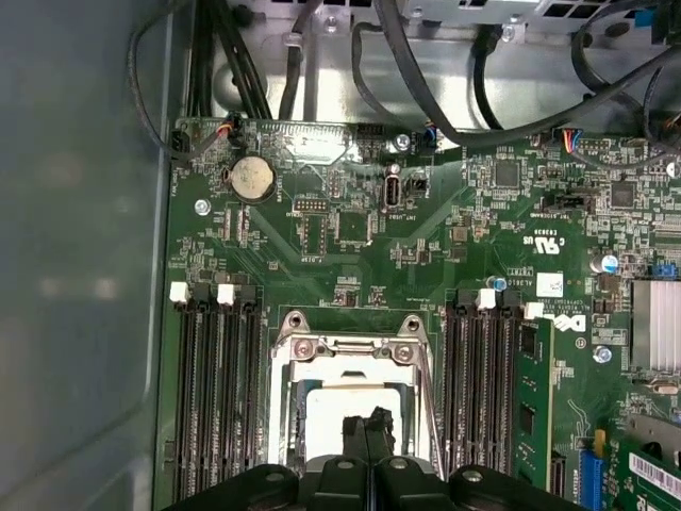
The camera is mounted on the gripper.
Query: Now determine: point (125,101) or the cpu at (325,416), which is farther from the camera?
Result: The cpu at (325,416).
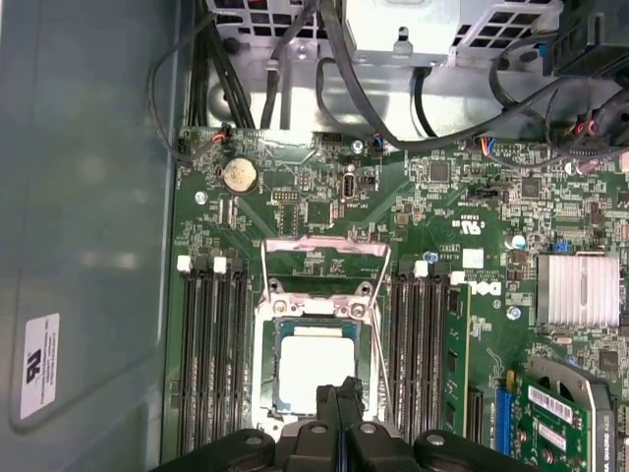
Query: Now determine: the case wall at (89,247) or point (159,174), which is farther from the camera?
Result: Point (159,174).
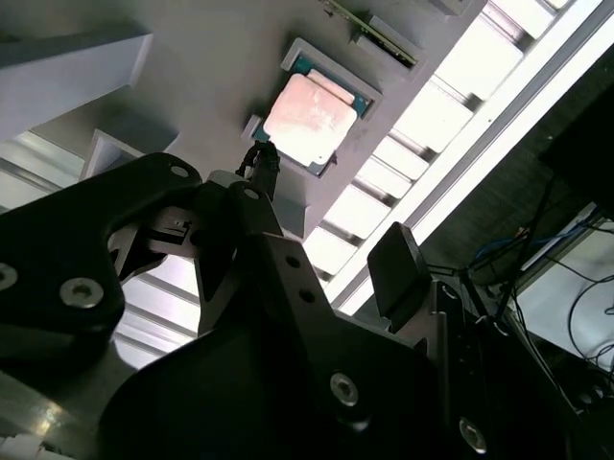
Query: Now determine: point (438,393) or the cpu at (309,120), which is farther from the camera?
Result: The cpu at (309,120).
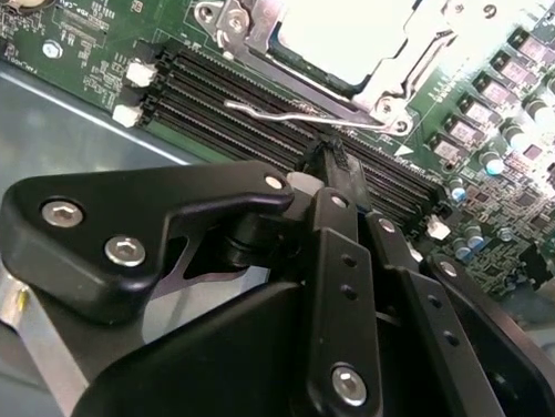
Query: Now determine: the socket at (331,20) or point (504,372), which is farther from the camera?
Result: The socket at (331,20).
